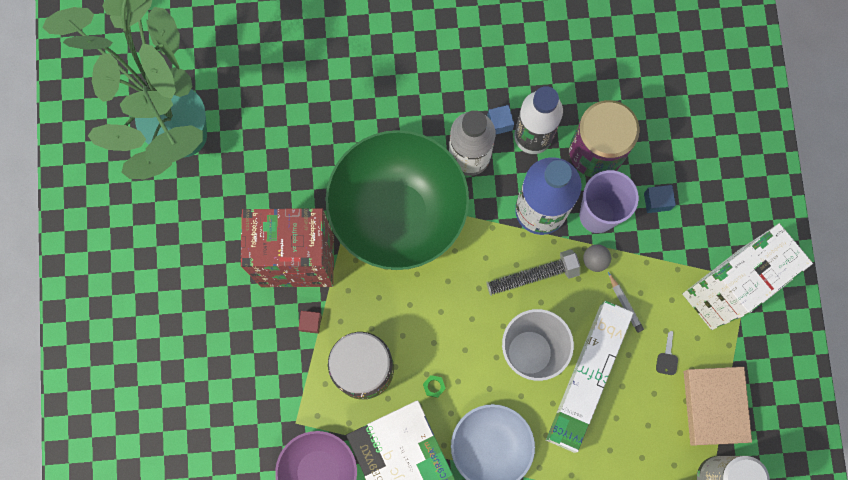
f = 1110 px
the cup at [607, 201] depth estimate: 1.45m
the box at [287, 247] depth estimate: 1.28m
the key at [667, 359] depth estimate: 1.42m
